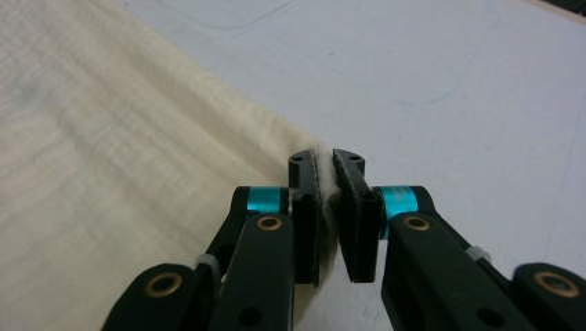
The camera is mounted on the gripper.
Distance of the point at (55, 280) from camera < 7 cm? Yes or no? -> No.
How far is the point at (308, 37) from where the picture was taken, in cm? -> Somewhere near 20 cm.
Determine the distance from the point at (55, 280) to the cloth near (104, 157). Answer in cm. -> Around 5 cm, point to point.
